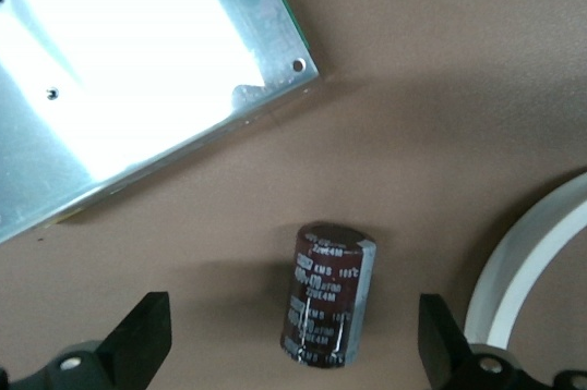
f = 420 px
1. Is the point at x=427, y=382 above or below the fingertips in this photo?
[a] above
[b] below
b
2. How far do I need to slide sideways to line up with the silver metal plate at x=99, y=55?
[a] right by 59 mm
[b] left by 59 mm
b
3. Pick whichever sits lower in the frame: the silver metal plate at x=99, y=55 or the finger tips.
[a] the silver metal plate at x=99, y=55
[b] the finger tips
b
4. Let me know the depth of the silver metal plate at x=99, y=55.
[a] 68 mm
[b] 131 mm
b
